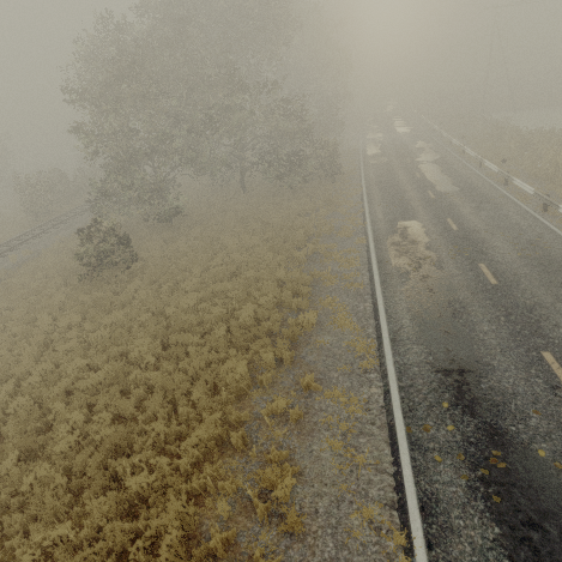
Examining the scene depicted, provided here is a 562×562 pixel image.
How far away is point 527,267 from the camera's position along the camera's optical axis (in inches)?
544

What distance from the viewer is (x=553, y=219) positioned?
17793 millimetres

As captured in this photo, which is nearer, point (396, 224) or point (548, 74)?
point (396, 224)

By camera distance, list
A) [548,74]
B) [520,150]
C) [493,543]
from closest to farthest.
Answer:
[493,543] → [520,150] → [548,74]

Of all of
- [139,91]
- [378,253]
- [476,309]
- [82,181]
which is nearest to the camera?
[476,309]

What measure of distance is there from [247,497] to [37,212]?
101ft

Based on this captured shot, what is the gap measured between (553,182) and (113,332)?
23903 mm

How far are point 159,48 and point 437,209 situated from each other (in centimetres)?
1716

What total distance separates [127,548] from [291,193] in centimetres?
2404

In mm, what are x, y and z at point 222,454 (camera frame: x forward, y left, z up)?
(8797, 1364, -3909)

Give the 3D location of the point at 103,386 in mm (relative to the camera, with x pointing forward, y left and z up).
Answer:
(11063, 5245, -3077)

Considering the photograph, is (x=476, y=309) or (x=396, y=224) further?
(x=396, y=224)

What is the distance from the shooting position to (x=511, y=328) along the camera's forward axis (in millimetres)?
10969

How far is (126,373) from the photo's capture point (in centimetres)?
1111

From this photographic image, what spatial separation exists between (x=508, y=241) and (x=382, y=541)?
42.9 ft

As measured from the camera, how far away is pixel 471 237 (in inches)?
653

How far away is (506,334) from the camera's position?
10.8m

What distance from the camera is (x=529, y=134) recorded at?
31750mm

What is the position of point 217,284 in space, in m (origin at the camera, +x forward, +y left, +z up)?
(15.26, 2.60, -0.11)

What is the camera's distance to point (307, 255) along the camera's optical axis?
17838 millimetres

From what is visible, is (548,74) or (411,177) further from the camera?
(548,74)
